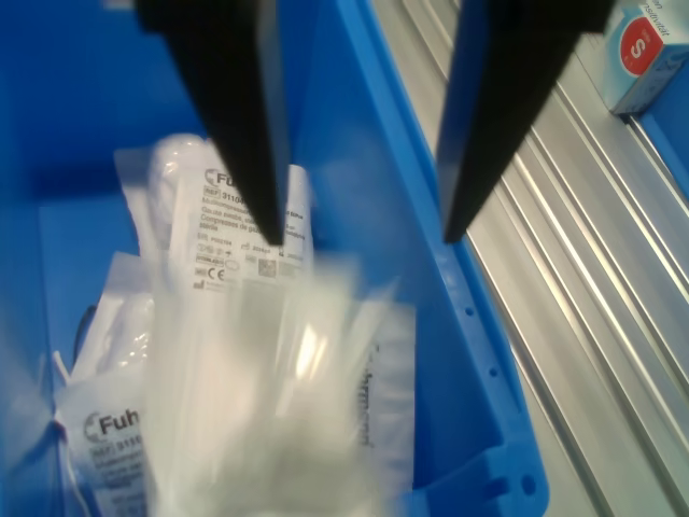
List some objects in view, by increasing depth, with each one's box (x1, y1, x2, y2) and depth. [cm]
- white gauze packet: [357, 304, 416, 498], 23.2 cm
- white gauze packet: [169, 143, 313, 292], 28.3 cm
- blue plastic bin: [0, 0, 548, 517], 28.9 cm
- white and blue box: [576, 0, 689, 114], 41.7 cm

